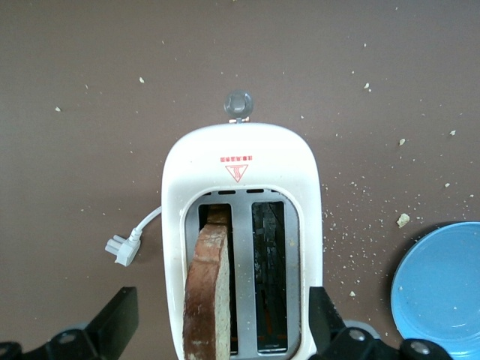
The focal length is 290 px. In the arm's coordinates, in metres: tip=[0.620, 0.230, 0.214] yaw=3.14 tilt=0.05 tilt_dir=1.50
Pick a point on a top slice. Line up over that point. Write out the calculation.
Top slice: pixel (208, 292)
Where the gripper would land: (227, 271)
Offset right in the image: about -0.009 m
Offset up in the image: about 0.000 m
Image right, in the arm's axes = (cos(yaw), sin(yaw)) = (cos(3.14), sin(3.14)) = (-1.000, 0.002)
Image up, in the arm's axes = (-sin(yaw), cos(yaw)) = (-0.002, -1.000)
Move = offset right * image right + offset up * image up = -0.009 * (-1.000, 0.002) + 0.000 * (-0.002, -1.000) = (0.009, 0.000) m
Target = tip + move = (0.620, 0.230) + (0.009, 0.000) = (0.629, 0.230) m
Distance to move = sqrt(0.009^2 + 0.000^2) = 0.009 m
Lined up before the move (within 0.02 m)? 0.009 < 0.02, so yes
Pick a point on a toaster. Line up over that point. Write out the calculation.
Toaster: pixel (240, 160)
Where the gripper would land: (227, 271)
Offset right in the image: about 0.010 m
Offset up in the image: about 0.071 m
Image right, in the arm's axes = (cos(yaw), sin(yaw)) = (cos(3.14), sin(3.14)) = (-1.000, 0.002)
Image up, in the arm's axes = (-sin(yaw), cos(yaw)) = (-0.002, -1.000)
Move = offset right * image right + offset up * image up = 0.010 * (-1.000, 0.002) + 0.071 * (-0.002, -1.000) = (-0.010, -0.071) m
Target = tip + move = (0.620, 0.230) + (-0.010, -0.071) = (0.610, 0.159) m
Distance to move = sqrt((-0.010)^2 + (-0.071)^2) = 0.072 m
Lined up before the move (within 0.02 m)? 0.072 >= 0.02, so no
